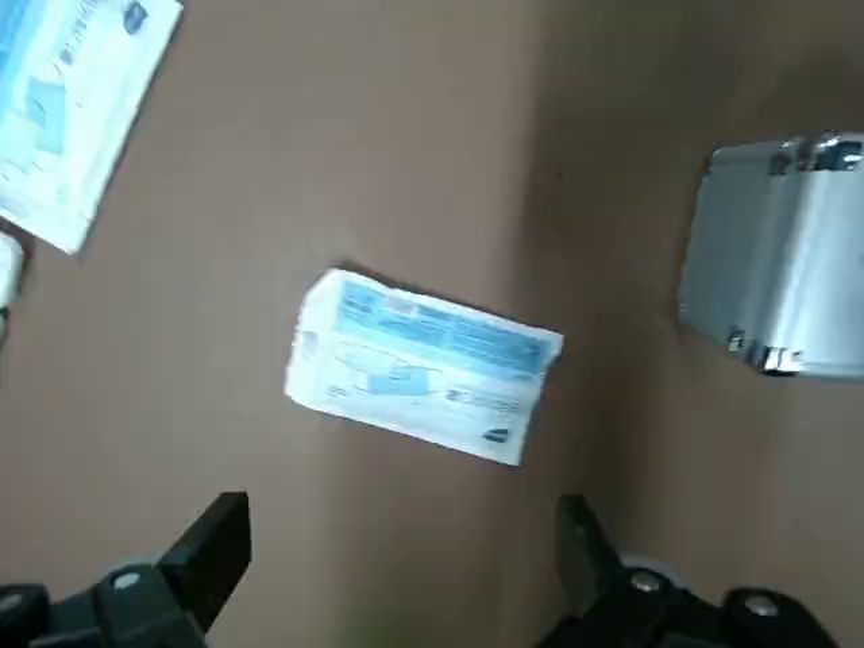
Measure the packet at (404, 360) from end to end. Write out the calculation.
Physical span ≈ 24.7 cm
Edge pixels: (295, 329), (539, 398)
Span in pixels = √((539 - 295)² + (398 - 329)²) = 254 px
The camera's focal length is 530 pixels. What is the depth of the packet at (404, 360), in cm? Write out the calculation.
Depth = focal length × physical span / span in pixels = 530 × 24.7 / 254 = 51.5 cm
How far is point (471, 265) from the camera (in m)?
0.49
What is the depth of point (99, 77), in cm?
44.4
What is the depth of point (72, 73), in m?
0.44
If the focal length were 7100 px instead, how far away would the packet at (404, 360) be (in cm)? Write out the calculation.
Depth = focal length × physical span / span in pixels = 7100 × 24.7 / 254 = 690.4 cm
